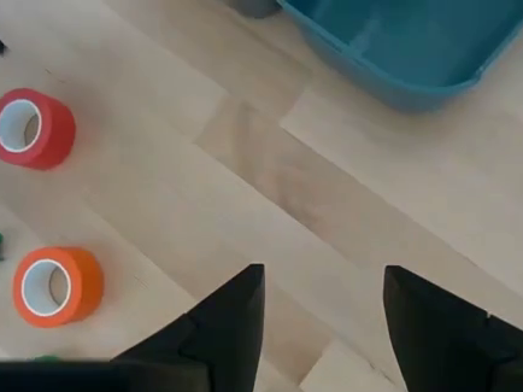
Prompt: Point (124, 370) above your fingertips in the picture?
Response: No.

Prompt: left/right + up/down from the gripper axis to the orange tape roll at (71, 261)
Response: Left by 175 millimeters, then down by 79 millimeters.

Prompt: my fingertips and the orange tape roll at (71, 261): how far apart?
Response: 254 millimeters.

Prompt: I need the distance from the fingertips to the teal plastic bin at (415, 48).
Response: 221 millimeters.

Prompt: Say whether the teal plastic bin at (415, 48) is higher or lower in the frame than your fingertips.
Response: Higher.

